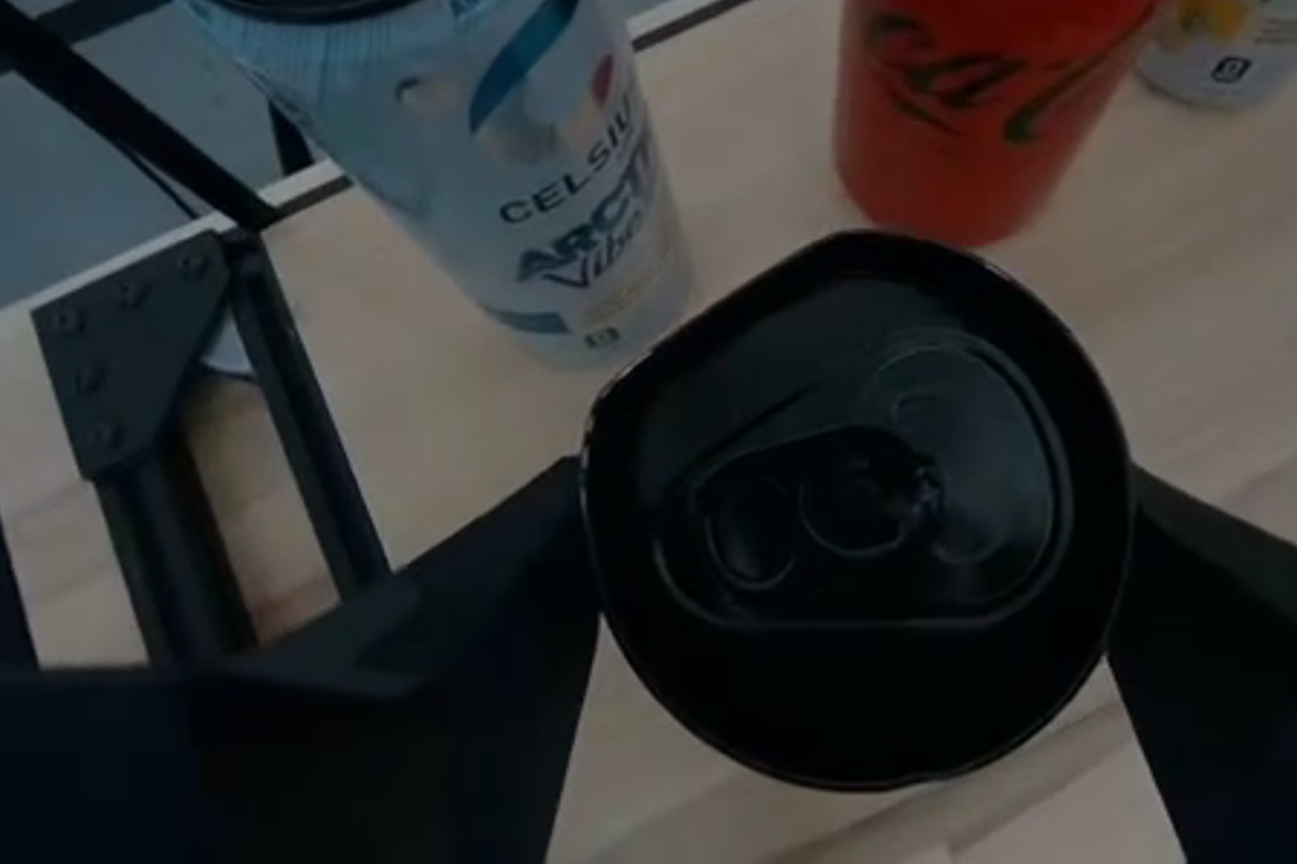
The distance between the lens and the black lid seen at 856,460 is 4 in.
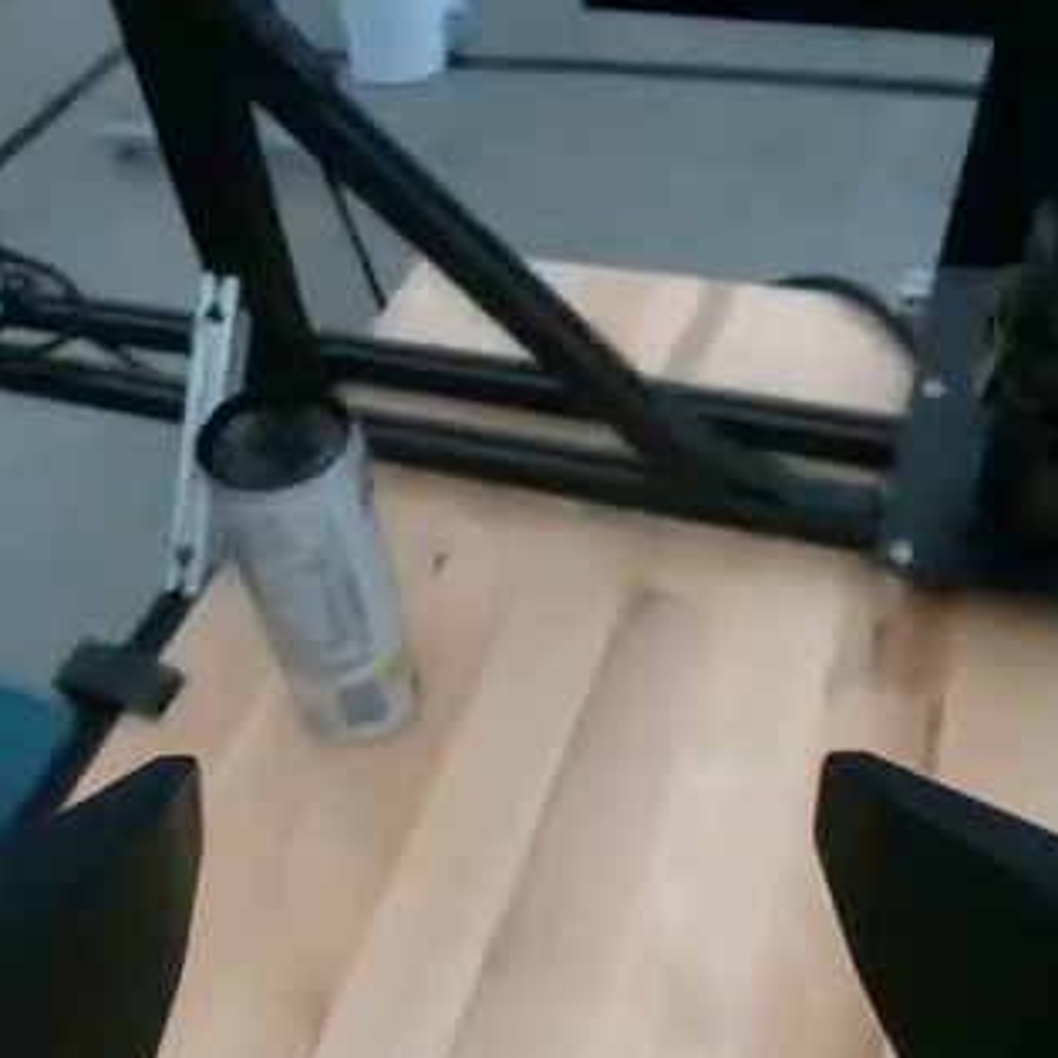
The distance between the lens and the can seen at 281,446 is 14 in.
